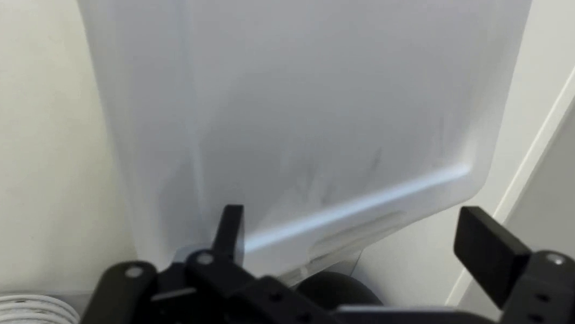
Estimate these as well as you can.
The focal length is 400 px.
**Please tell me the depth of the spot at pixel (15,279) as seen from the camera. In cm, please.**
Approx. 24.6 cm

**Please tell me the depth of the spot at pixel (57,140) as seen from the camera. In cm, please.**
Approx. 22.7 cm

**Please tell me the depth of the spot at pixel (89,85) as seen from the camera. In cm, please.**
Approx. 22.4 cm

